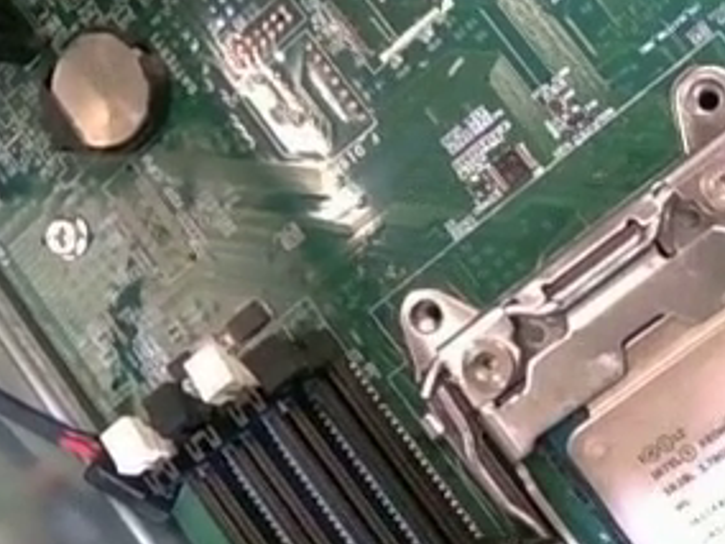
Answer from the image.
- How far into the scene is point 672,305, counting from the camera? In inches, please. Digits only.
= 5.8
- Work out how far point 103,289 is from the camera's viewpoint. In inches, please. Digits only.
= 7.4
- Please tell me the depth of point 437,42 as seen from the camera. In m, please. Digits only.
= 0.164
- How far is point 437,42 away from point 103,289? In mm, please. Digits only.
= 76
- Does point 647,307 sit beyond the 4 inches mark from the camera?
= Yes.
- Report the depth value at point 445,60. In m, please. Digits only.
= 0.164
